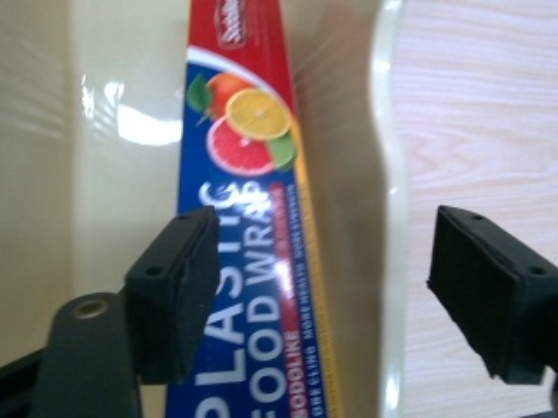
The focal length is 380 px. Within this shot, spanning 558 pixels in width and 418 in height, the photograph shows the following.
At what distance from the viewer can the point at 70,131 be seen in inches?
9.51

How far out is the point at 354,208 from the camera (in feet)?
0.504

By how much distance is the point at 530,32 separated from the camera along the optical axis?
0.322 metres

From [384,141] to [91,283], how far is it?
214 mm

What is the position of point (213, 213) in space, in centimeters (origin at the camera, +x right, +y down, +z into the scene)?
(-1.7, 0.1, 10.0)

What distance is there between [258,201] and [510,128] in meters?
0.283

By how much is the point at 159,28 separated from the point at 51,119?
9.4 cm

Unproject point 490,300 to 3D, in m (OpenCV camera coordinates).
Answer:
(0.043, 0.019, 0.076)

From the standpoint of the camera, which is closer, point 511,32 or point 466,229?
point 466,229

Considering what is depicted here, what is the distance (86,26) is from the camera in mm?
245

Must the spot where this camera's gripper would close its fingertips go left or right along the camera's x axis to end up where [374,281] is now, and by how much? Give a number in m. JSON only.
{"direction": "right", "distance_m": 0.023}

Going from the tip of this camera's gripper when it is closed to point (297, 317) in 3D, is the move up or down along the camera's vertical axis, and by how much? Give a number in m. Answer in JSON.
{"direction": "down", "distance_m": 0.032}

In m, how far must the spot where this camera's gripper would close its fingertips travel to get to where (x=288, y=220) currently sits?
0.035

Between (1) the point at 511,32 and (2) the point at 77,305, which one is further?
(1) the point at 511,32

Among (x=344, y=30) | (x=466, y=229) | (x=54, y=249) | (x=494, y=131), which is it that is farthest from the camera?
(x=494, y=131)

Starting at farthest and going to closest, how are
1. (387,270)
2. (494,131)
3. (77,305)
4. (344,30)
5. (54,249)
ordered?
(494,131)
(54,249)
(344,30)
(387,270)
(77,305)

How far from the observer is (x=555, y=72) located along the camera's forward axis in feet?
1.089

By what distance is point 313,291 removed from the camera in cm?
14.0

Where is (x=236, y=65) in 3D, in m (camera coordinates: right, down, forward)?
(-0.019, -0.065, 0.171)

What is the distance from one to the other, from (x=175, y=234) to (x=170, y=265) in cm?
1.5

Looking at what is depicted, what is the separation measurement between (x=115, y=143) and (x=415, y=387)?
0.309 m

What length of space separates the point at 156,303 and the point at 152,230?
204mm

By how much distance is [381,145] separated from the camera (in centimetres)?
13.8

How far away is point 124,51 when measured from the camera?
252 mm

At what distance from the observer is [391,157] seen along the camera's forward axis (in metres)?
0.136

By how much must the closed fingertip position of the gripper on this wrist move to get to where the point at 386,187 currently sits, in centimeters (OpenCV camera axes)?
(2.6, -1.5, 2.1)

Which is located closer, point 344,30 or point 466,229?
point 466,229
